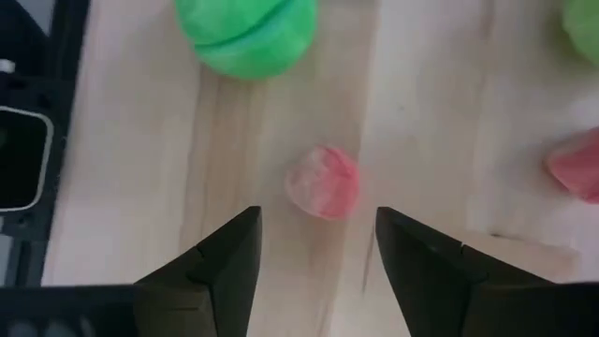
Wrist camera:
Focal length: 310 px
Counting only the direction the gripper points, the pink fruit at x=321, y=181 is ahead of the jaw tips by 2 centimeters.
